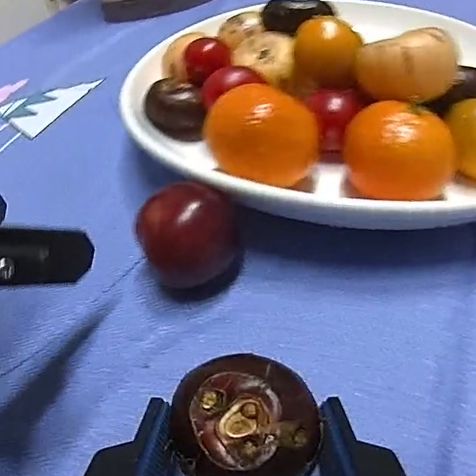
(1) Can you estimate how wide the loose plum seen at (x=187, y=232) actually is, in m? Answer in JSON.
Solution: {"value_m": 0.04}
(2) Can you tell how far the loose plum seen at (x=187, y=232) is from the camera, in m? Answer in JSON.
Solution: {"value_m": 0.15}
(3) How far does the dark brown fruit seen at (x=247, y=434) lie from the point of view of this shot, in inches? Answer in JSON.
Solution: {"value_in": 4}
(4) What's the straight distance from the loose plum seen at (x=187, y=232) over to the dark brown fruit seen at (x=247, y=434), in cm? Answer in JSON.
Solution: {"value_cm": 7}
